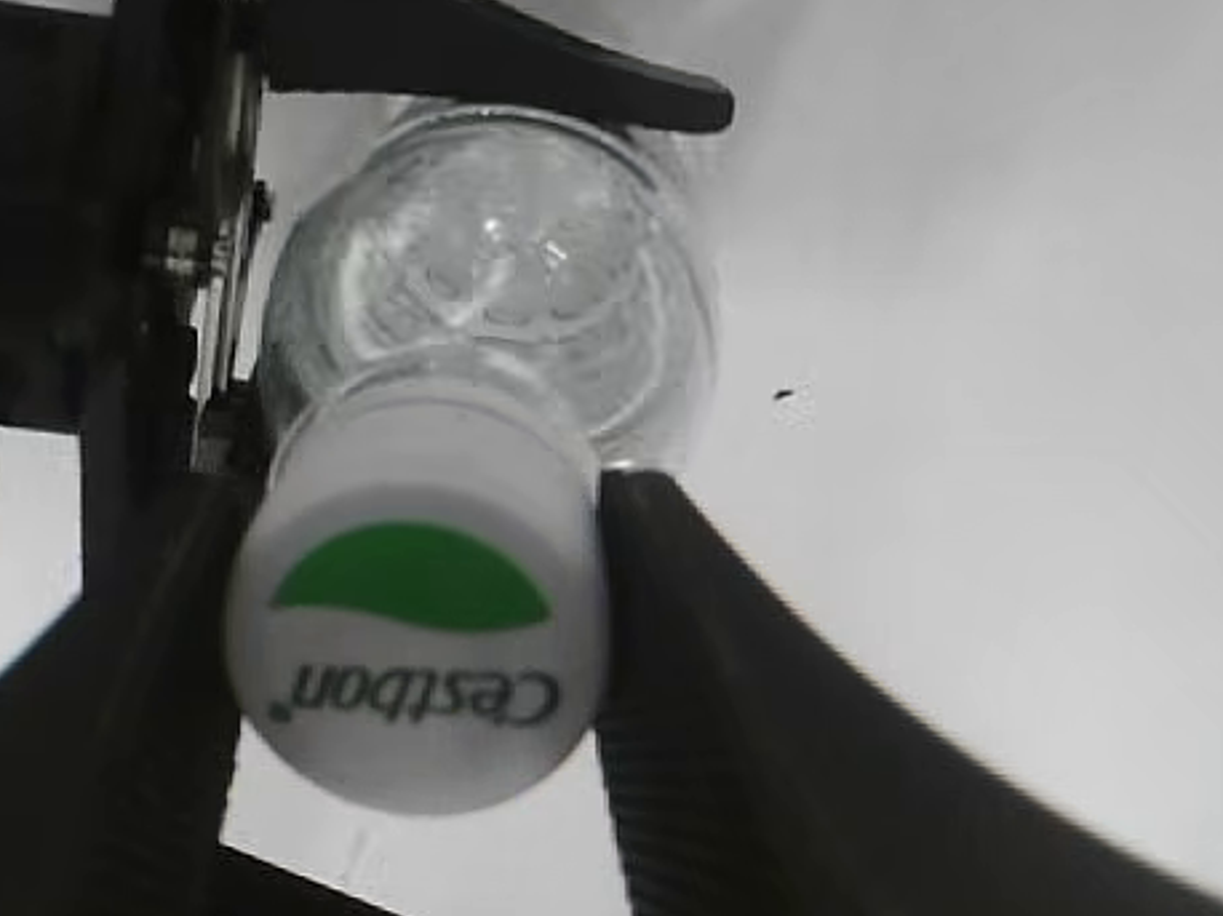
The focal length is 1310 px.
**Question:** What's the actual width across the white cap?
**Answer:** 29 mm.

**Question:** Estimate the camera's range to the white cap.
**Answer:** 101 mm.

